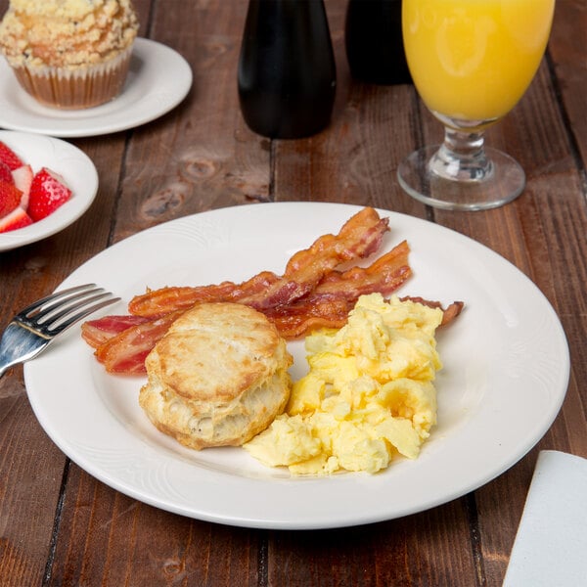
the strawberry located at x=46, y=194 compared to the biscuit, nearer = The biscuit
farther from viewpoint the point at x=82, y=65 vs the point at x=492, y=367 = The point at x=82, y=65
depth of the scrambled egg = 68 cm
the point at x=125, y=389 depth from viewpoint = 73 cm
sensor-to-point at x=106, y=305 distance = 77 cm
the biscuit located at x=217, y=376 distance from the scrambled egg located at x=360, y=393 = 7 cm
